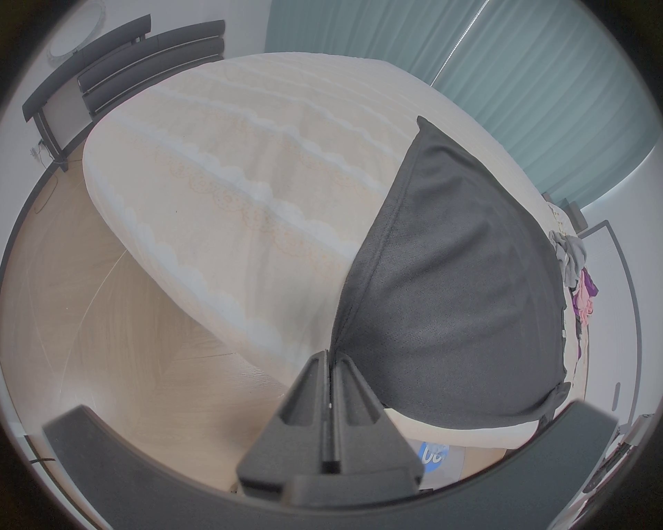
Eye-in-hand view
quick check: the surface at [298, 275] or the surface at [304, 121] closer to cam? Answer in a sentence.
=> Out of the surface at [298, 275] and the surface at [304, 121], closest to the camera is the surface at [298, 275].
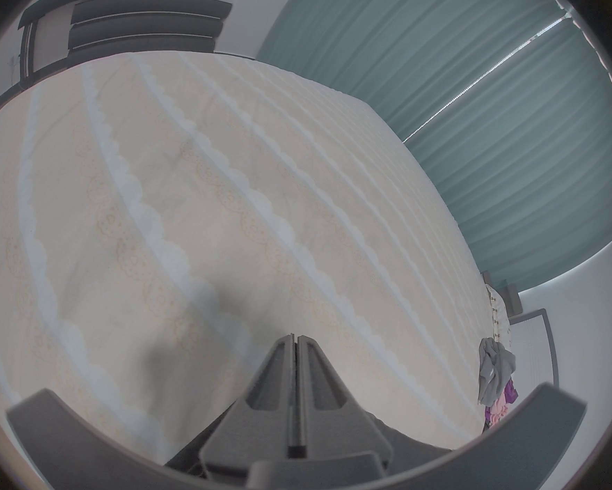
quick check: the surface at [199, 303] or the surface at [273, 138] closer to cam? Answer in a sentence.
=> Out of the surface at [199, 303] and the surface at [273, 138], closest to the camera is the surface at [199, 303].
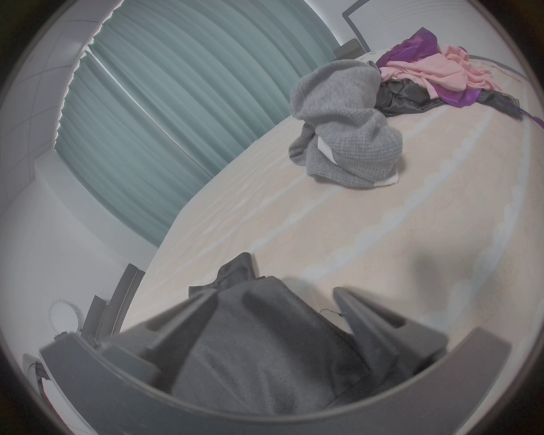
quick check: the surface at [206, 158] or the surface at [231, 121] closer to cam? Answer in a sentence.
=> Out of the surface at [206, 158] and the surface at [231, 121], closest to the camera is the surface at [231, 121].
